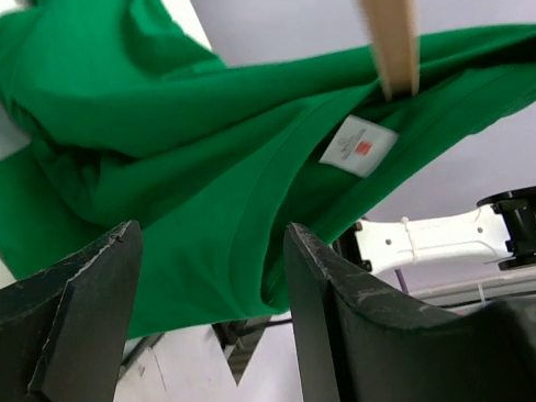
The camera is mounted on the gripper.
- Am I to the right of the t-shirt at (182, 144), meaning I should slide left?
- yes
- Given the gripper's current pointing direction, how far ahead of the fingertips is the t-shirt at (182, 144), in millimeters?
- 111 millimeters
